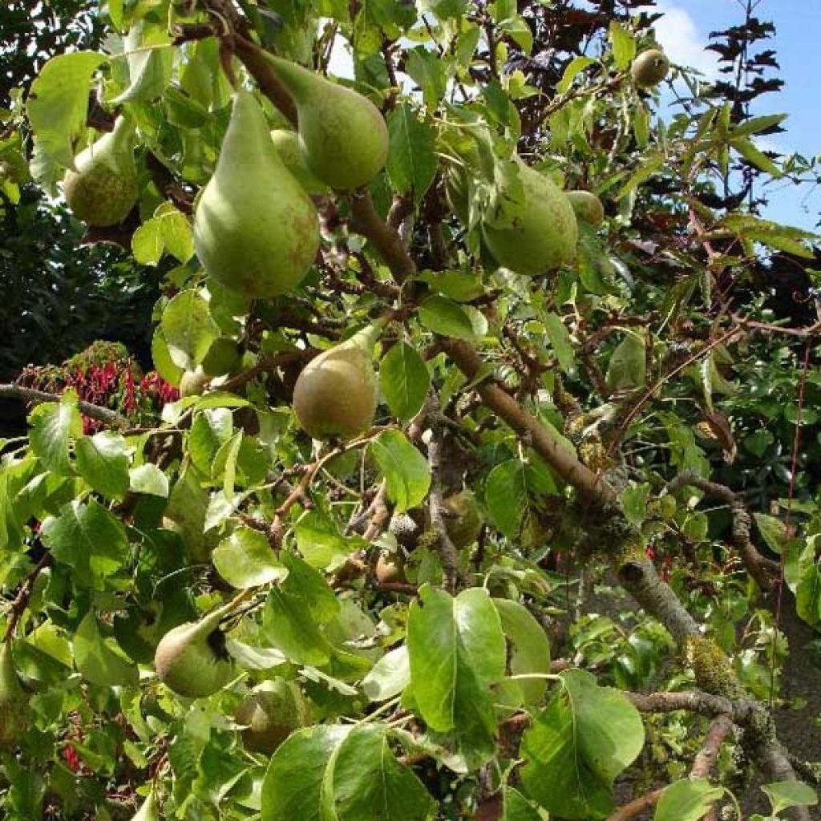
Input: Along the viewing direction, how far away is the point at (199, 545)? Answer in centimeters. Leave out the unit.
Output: 95.0
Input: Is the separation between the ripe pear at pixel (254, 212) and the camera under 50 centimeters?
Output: Nope.
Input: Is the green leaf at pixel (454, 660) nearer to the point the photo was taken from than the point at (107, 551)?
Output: Yep.
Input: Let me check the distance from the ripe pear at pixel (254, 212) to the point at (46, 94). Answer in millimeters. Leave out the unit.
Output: 130
